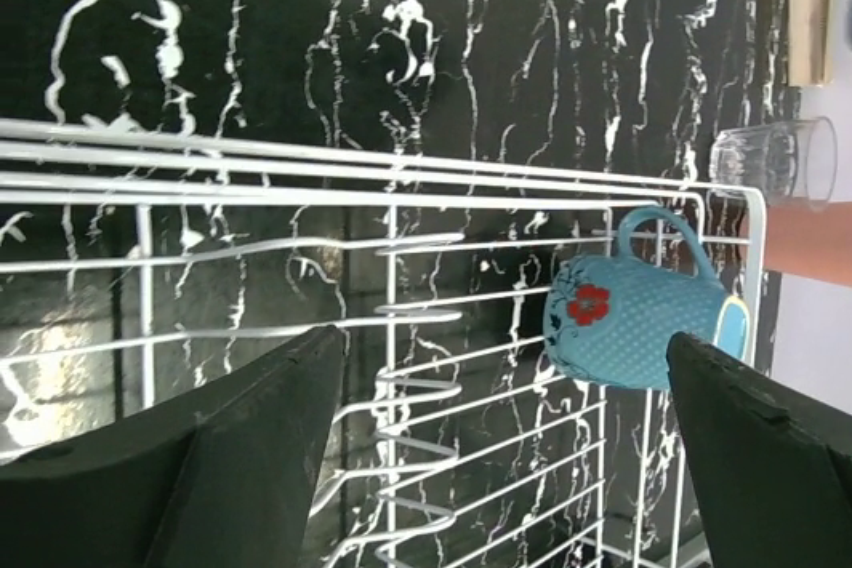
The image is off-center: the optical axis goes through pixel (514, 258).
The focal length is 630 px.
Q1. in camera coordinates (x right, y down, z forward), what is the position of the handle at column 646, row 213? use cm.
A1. 8.7, -3.0, 41.4

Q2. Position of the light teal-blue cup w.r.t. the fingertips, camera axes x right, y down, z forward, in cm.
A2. 6.1, 0.9, 21.0

